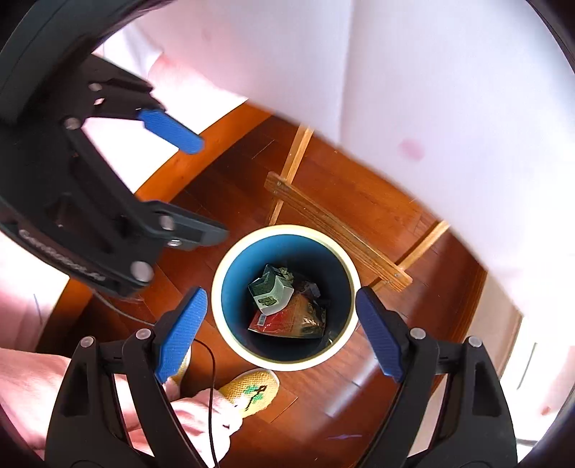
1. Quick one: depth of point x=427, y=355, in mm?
58
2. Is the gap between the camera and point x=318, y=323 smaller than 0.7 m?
Yes
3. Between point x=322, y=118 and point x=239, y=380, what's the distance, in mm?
599
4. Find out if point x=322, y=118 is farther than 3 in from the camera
Yes
